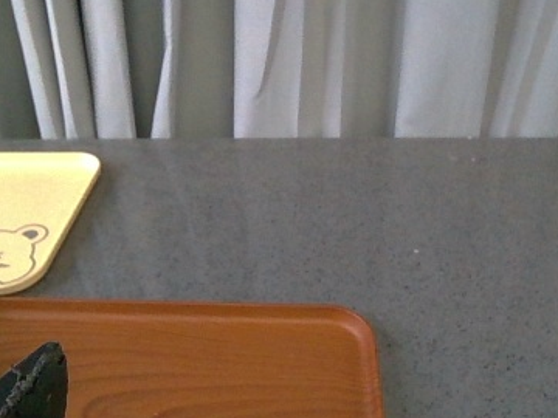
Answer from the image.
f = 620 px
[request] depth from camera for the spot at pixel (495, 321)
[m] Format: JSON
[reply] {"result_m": 0.453}
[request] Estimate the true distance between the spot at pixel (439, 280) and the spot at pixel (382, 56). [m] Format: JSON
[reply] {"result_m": 0.286}
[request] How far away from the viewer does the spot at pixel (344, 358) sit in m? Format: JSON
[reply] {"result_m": 0.423}
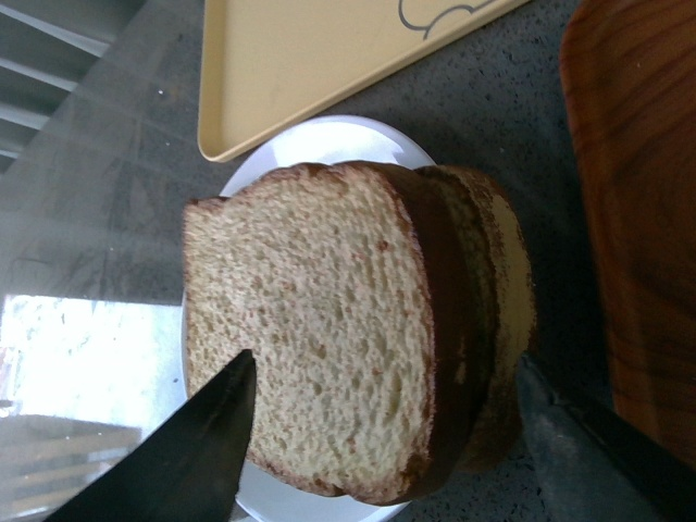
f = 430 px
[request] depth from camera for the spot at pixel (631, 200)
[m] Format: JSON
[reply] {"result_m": 0.144}
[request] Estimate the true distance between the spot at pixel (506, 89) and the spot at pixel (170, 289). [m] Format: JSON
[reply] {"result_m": 0.297}
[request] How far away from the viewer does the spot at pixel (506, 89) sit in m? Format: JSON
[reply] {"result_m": 0.184}
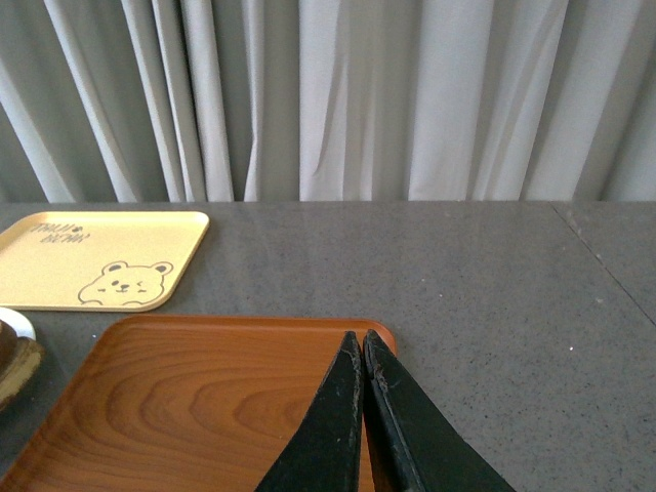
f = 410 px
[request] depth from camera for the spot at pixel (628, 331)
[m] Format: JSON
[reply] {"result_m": 0.433}
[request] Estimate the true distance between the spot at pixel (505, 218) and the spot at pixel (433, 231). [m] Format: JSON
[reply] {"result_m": 0.128}
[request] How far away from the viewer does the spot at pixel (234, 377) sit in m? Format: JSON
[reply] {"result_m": 0.390}
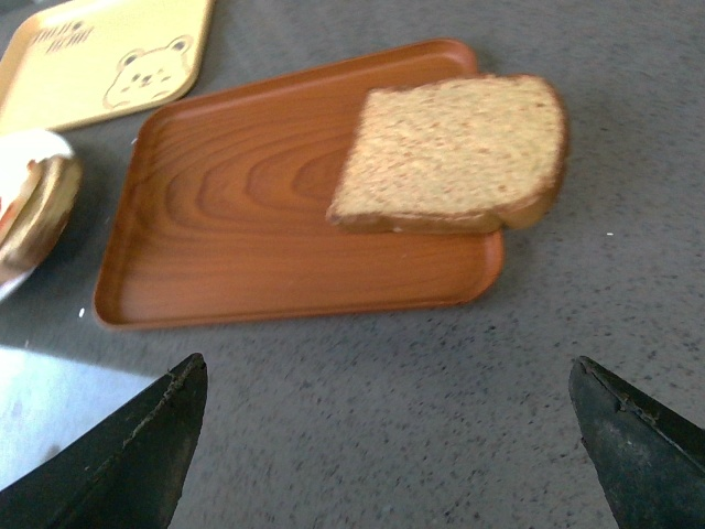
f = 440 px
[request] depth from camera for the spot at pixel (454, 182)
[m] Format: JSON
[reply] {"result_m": 0.269}
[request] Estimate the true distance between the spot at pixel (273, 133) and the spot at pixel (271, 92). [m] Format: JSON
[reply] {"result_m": 0.051}
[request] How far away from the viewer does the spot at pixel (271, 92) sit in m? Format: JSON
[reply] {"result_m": 0.401}
